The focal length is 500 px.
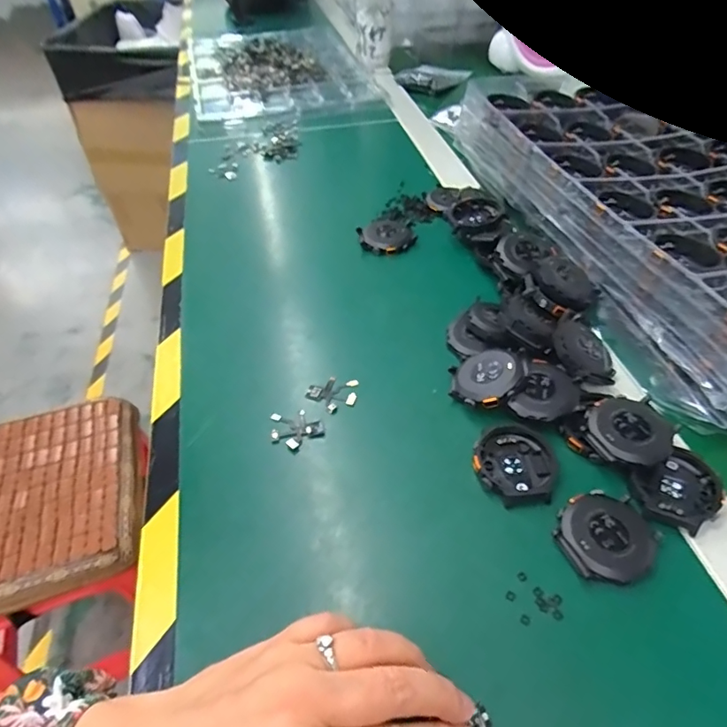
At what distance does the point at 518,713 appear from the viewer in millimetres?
232

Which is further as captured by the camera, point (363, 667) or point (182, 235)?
point (182, 235)

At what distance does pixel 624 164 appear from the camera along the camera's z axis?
481 millimetres

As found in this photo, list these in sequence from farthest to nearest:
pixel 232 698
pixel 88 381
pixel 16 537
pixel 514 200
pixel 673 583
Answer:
pixel 88 381 → pixel 16 537 → pixel 514 200 → pixel 673 583 → pixel 232 698

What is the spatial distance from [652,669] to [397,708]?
0.133 meters

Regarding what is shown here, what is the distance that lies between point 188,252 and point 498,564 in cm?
39.6

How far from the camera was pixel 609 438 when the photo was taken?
309 millimetres

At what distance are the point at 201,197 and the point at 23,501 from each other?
18.54 inches

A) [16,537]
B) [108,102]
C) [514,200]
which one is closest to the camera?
[514,200]

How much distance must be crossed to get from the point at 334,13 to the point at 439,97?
0.628m

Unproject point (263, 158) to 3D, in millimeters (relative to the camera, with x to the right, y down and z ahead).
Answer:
(-130, -266, 648)

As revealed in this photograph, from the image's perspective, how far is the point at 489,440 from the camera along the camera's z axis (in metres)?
0.327

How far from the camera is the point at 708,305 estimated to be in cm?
32.7

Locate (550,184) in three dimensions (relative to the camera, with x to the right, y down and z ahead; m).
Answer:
(0.172, -0.165, 0.458)

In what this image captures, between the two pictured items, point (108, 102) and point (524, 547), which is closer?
point (524, 547)

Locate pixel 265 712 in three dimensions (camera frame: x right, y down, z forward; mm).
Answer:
(-37, 134, 191)

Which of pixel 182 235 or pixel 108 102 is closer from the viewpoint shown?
pixel 182 235

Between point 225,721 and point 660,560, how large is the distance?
233 millimetres

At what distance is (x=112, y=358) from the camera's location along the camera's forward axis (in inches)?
59.55

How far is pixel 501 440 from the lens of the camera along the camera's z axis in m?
0.327

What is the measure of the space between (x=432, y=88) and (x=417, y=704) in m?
0.835

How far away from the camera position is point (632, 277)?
15.03 inches

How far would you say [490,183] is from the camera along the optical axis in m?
0.551
